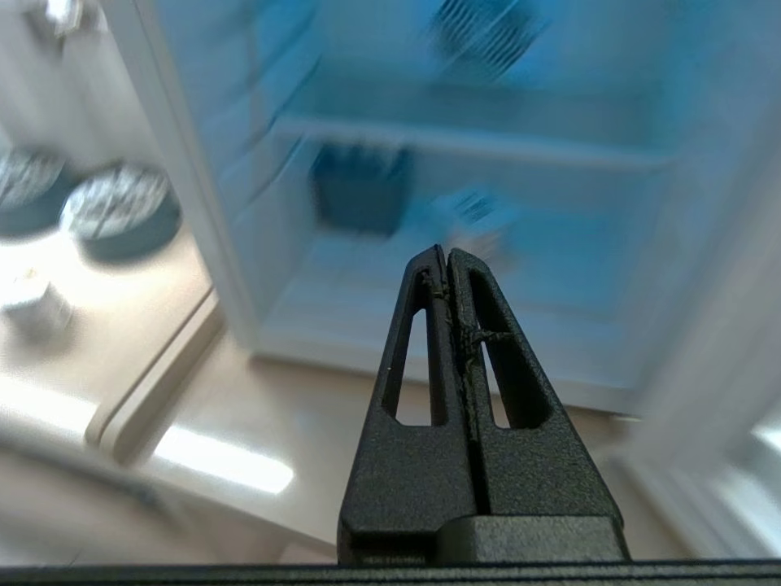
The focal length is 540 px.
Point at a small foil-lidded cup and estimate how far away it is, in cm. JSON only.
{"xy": [37, 310], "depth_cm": 52.7}
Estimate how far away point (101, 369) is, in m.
0.507
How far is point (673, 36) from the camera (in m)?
0.411
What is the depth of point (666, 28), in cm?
42.1
